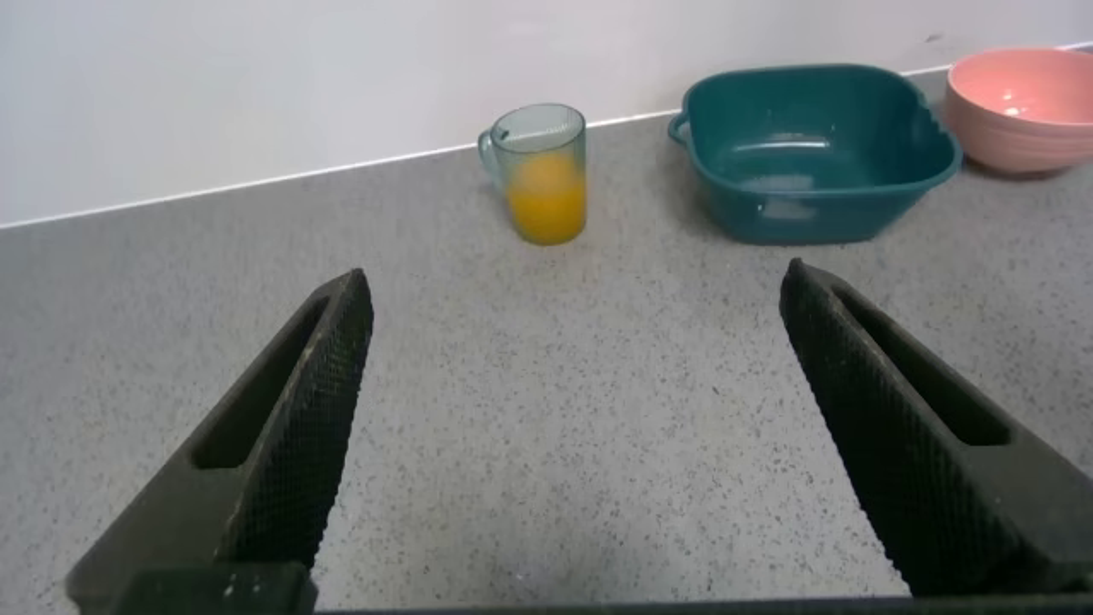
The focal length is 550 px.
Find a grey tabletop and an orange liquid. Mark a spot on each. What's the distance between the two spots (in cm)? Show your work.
Grey tabletop: at (564, 376), depth ≈ 42.8 cm
Orange liquid: at (547, 202), depth ≈ 49.5 cm
Difference in the image plane ≈ 14.8 cm
Depth difference = 49.5 - 42.8 = 6.7 cm
Straight-line distance = sqrt(difference in the image plane^2 + depth difference^2) = sqrt(14.8^2 + 6.7^2) = 16.2 cm
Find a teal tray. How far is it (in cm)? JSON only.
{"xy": [817, 152], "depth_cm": 56.6}
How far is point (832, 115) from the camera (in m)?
0.555
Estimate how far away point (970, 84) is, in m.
0.540
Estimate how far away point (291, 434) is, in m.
0.081
